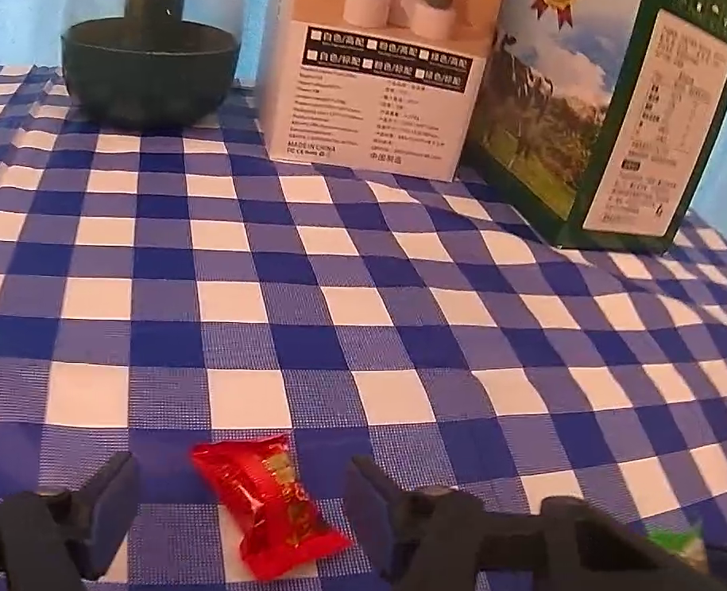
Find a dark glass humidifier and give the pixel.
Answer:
[152, 48]

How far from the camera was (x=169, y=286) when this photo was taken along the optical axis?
0.801 ft

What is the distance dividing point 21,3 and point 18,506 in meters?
0.707

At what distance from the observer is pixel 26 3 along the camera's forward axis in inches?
22.20

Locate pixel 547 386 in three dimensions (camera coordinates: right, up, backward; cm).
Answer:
(8.4, -4.0, -25.8)

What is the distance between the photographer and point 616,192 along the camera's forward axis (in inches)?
14.33

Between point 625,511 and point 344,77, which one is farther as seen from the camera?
point 344,77

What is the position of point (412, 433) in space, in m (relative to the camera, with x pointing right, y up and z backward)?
(0.019, -0.050, -0.216)

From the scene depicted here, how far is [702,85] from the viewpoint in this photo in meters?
0.333

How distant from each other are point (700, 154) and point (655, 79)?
0.290 ft

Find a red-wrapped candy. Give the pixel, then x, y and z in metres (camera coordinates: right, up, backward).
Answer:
(270, 504), at (-0.025, -0.059, -0.160)

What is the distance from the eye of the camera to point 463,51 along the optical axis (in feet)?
1.181

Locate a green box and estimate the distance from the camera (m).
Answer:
(614, 118), 0.326 m

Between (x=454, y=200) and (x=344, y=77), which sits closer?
(x=344, y=77)

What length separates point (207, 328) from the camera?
0.752 ft

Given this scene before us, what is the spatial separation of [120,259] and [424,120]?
225 millimetres

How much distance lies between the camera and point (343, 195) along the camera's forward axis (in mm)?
352

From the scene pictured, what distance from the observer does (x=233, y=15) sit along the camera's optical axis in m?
0.382

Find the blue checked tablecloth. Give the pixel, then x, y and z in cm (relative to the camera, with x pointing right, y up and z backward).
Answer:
[177,293], at (-7.8, 0.1, -24.2)

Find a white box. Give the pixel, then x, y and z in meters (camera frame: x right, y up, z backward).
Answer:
(377, 71), at (0.013, 0.140, -0.356)

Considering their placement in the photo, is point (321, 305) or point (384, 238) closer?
point (321, 305)

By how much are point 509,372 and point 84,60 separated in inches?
12.33
